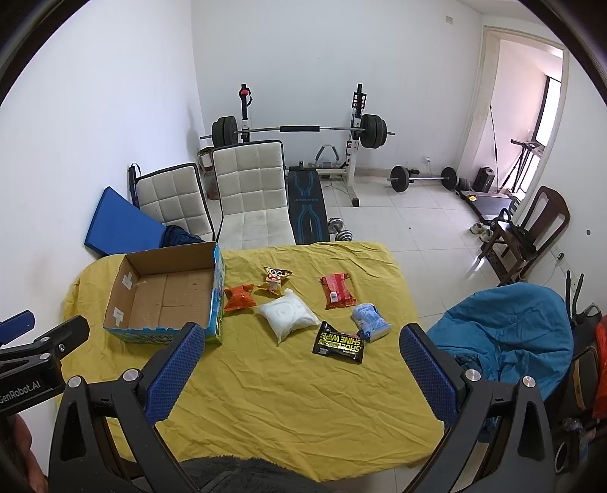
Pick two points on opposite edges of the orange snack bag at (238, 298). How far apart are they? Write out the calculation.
Real size ≈ 6.1 cm
Edge pixels: (236, 286), (241, 309)
Size in the image = √((241 − 236)² + (309 − 286)²) = 24 px
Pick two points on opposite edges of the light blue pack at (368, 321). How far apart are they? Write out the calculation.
Real size ≈ 6.7 cm
Edge pixels: (358, 331), (379, 313)
Size in the image = √((379 − 358)² + (331 − 313)²) = 28 px
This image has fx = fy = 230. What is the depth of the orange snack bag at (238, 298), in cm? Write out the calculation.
Distance = focal length × real size ÷ size in the image = 230 × 6.1 ÷ 24 = 58.5 cm
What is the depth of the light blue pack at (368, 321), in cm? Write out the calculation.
Distance = focal length × real size ÷ size in the image = 230 × 6.7 ÷ 28 = 55.0 cm
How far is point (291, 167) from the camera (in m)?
2.157
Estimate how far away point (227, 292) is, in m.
0.590
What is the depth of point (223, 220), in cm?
129.9
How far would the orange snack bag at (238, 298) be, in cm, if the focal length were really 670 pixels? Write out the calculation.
Distance = focal length × real size ÷ size in the image = 670 × 6.1 ÷ 24 = 170.3 cm
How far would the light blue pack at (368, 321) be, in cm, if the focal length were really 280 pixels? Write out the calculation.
Distance = focal length × real size ÷ size in the image = 280 × 6.7 ÷ 28 = 67.0 cm
